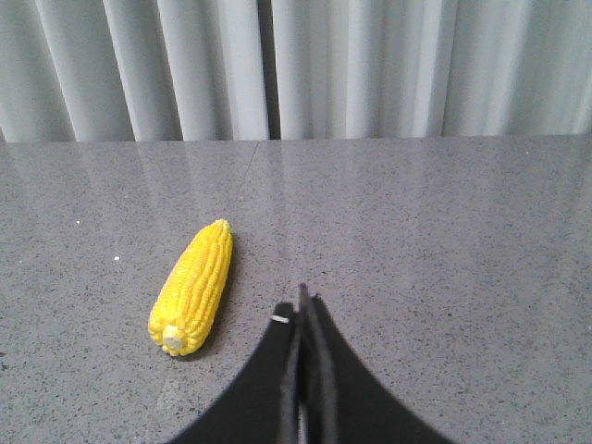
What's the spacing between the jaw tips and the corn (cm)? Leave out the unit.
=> 27.1
